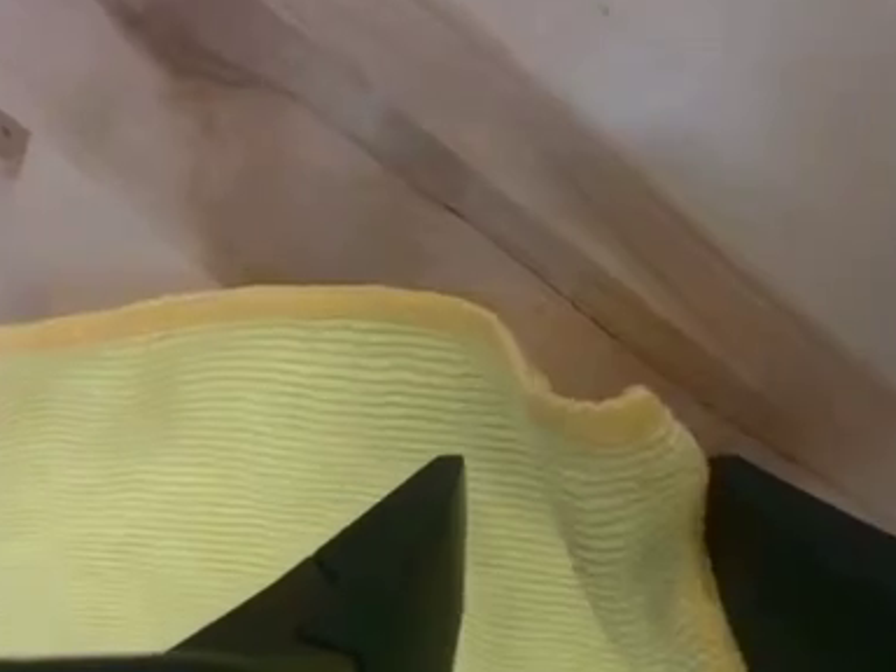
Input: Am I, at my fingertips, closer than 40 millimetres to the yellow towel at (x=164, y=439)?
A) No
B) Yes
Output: A
